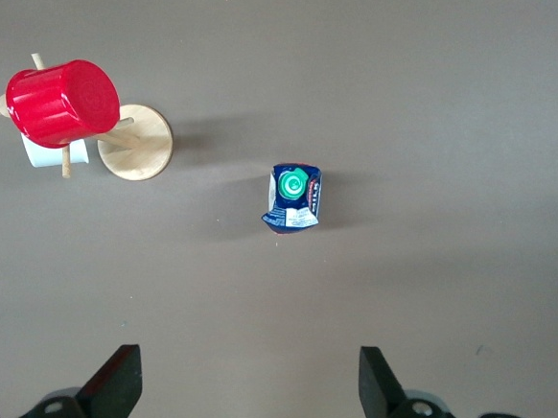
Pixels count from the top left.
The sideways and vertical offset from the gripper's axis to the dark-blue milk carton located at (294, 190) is 3.5 centimeters right and 8.3 centimeters up.
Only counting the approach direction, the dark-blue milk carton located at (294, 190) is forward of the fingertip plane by 27.5 centimeters.
